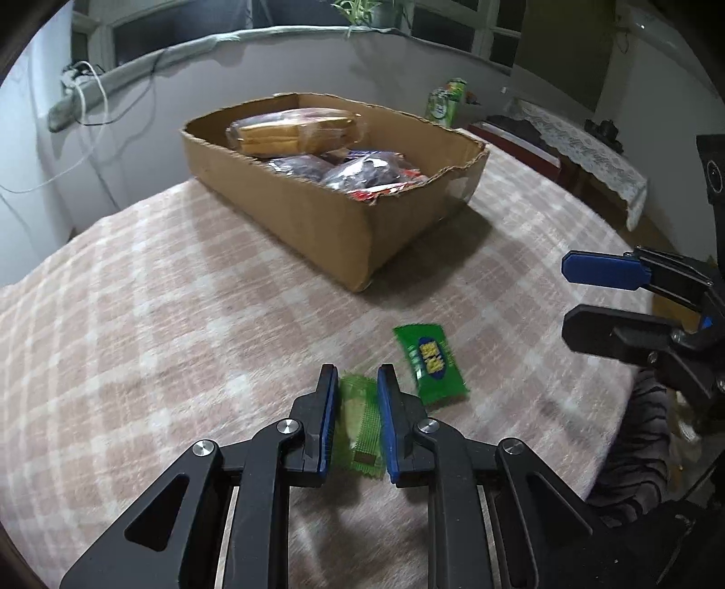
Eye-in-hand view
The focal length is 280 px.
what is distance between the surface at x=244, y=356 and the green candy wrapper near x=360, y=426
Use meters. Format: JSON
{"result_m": 0.067}
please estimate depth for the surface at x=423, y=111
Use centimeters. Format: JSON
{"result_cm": 74.2}
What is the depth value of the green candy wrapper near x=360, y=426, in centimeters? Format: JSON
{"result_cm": 10.6}
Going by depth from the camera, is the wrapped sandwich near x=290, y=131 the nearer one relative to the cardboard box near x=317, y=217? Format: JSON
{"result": false}
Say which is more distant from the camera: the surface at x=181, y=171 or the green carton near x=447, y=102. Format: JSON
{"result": "green carton near x=447, y=102"}
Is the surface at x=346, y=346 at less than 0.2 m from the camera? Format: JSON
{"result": true}
